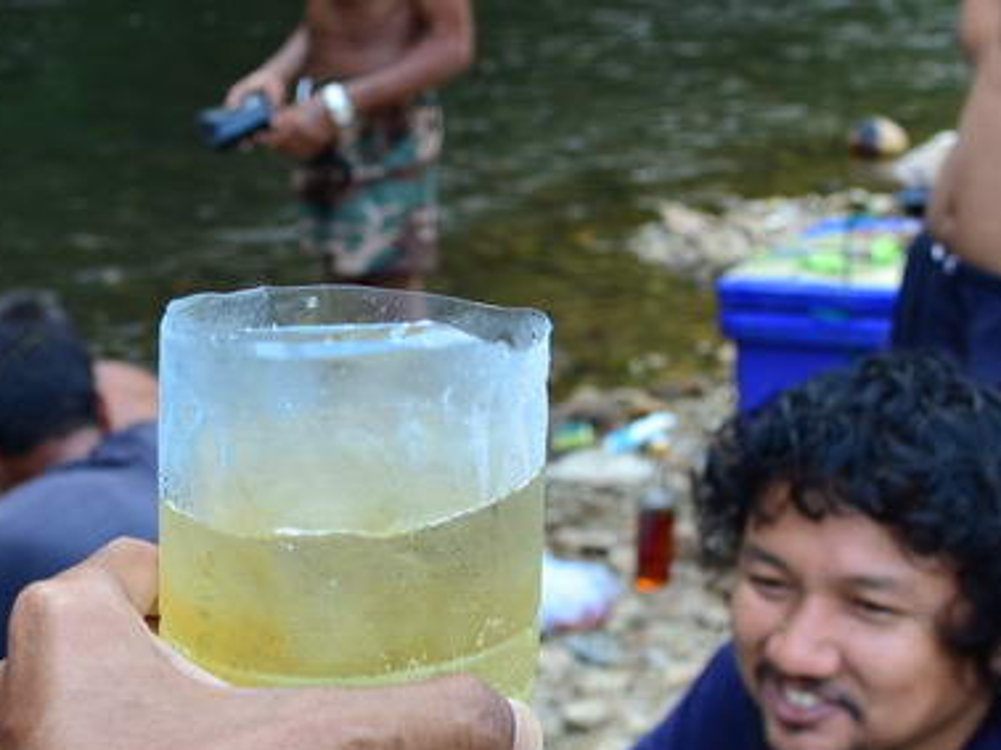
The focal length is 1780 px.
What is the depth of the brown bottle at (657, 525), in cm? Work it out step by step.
Opposite edges: (657, 473), (654, 591)
Real span: about 31.9 cm
Span in the image = sqrt((657 - 654)^2 + (591 - 473)^2) = 118 px
Depth = focal length * real span / span in the image = 1780 * 31.9 / 118 = 481.2 cm
